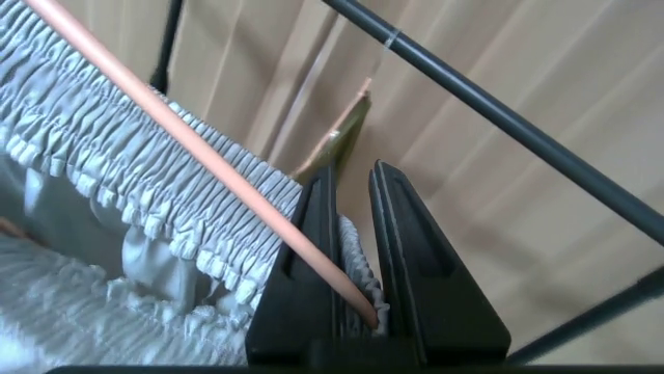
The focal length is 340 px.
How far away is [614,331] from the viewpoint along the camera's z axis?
635 millimetres

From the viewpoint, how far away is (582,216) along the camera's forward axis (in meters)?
0.56

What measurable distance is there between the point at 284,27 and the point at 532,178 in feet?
1.68

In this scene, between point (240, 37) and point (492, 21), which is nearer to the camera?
point (492, 21)

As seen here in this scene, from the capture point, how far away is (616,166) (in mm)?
503

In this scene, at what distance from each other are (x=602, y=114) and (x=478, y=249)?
1.050 ft

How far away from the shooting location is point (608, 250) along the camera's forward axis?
568 millimetres

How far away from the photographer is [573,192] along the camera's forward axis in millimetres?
554

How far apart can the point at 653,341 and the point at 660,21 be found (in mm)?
559

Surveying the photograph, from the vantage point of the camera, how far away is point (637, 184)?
0.50 m

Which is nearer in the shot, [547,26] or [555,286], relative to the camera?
[547,26]

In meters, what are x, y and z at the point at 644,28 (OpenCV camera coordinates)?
(0.396, -0.199, 0.415)

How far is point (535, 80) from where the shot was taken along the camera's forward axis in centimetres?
49.4

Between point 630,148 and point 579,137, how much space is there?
0.211 feet

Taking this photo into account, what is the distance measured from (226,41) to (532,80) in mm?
555

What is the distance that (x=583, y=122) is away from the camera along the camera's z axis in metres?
0.49

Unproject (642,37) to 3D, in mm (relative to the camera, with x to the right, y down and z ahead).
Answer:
(398, -189, 419)

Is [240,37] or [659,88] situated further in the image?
[240,37]

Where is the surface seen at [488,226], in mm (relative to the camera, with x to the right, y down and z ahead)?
(310, 76, 648)

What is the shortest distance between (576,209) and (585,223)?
0.03m

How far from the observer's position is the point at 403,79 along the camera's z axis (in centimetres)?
57.5
